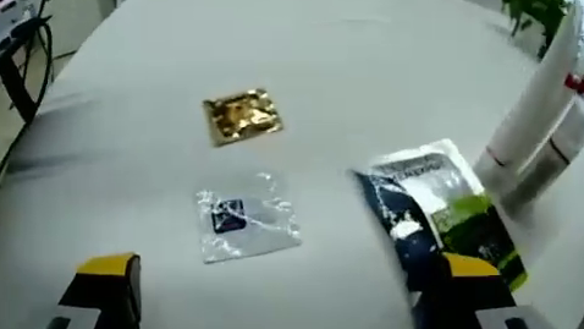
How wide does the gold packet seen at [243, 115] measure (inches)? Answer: about 2.5 in
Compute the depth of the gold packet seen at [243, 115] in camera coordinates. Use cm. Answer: about 23.7 cm
